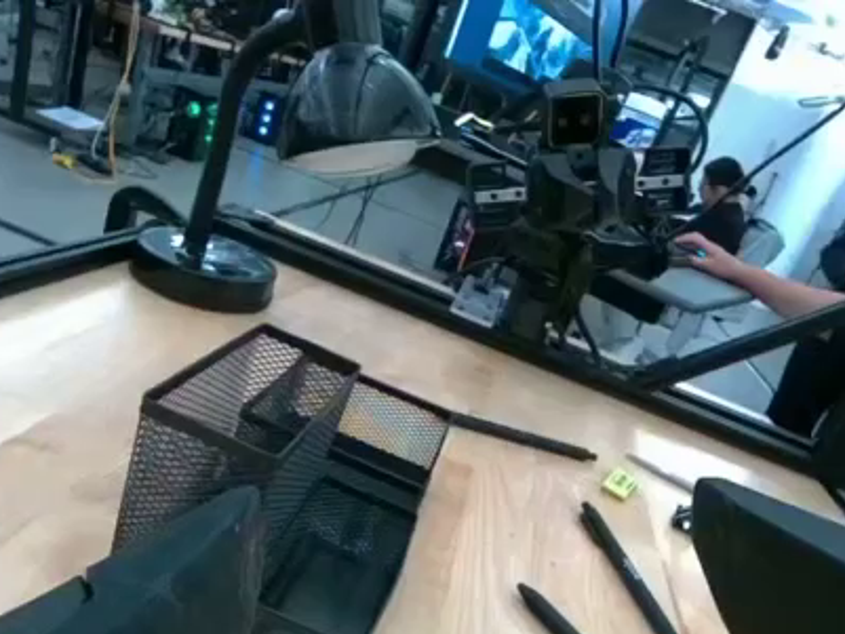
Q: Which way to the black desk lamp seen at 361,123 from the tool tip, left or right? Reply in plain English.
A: Measured against the claw, the black desk lamp seen at 361,123 lies left.
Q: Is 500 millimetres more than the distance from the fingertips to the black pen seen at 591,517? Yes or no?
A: Yes
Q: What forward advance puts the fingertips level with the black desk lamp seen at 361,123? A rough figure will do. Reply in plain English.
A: The axial distance from the jaws to the black desk lamp seen at 361,123 is 17 inches.
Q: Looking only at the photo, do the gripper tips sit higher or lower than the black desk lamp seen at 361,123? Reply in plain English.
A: In the photo, the gripper tips appear lower than the black desk lamp seen at 361,123.
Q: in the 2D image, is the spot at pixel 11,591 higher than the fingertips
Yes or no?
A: No.
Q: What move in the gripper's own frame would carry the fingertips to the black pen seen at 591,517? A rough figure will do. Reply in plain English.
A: Using the gripper's own axes, the move from the fingertips to the black pen seen at 591,517 is 4 inches to the right, 7 inches down and 12 inches forward.
